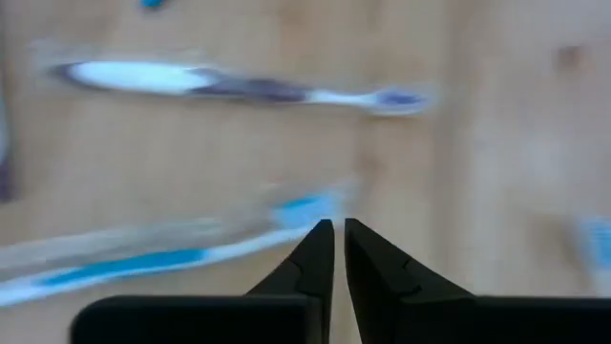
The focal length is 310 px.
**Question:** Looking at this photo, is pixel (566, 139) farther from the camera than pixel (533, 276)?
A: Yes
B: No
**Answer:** A

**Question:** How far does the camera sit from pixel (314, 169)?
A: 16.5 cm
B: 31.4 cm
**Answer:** A

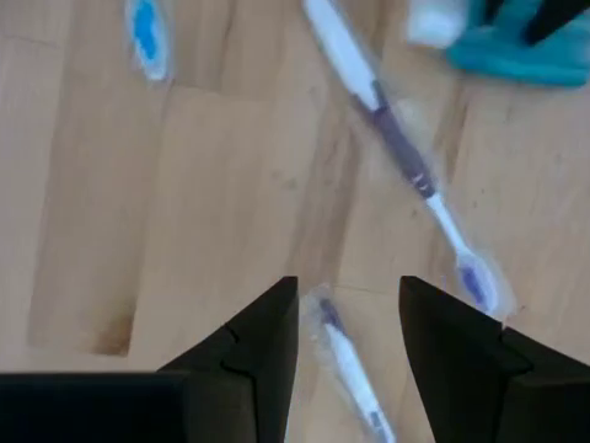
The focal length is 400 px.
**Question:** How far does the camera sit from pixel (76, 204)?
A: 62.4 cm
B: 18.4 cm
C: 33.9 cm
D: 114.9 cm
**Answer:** B

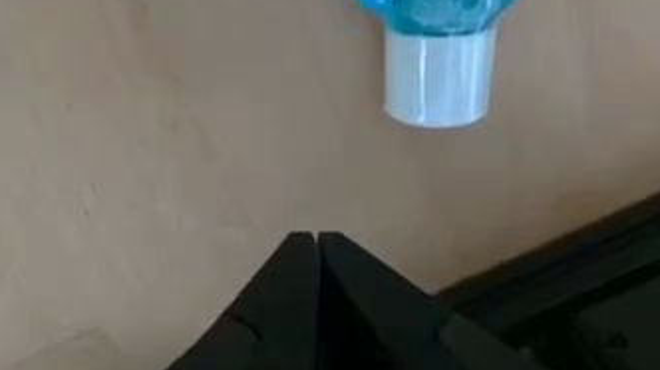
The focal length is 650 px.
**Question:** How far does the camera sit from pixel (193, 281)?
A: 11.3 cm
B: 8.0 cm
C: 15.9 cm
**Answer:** C

